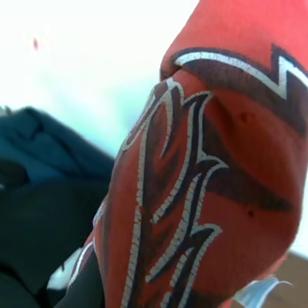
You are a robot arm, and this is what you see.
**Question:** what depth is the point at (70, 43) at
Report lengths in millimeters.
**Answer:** ~258 mm

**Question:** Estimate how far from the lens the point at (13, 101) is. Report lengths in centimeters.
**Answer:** ~35.5 cm

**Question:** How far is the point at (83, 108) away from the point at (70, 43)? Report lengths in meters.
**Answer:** ~0.076 m

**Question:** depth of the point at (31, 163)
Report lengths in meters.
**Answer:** ~0.243 m

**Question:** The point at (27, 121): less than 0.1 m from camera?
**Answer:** no

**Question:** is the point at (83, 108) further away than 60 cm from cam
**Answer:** no

